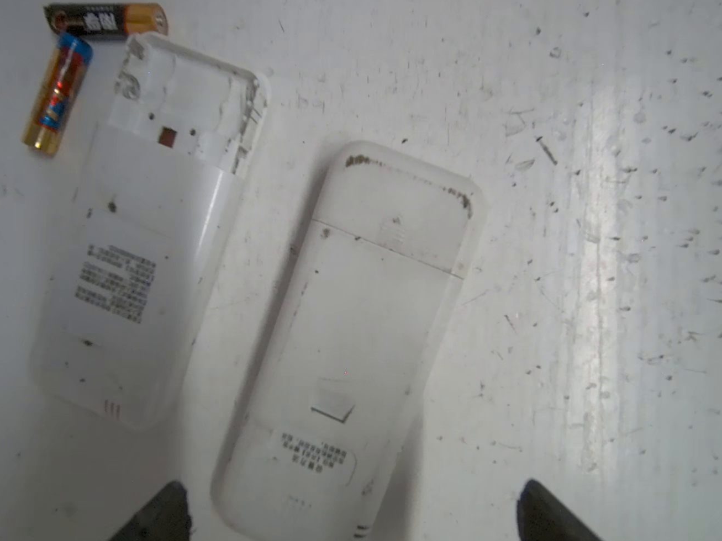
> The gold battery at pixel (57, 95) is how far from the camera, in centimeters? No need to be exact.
~14cm
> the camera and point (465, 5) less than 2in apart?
No
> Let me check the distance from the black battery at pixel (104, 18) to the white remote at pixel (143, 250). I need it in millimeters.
~83mm
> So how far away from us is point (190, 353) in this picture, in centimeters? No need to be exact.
~14cm
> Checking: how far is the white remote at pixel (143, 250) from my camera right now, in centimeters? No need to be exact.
~12cm
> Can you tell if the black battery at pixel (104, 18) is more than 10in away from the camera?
No
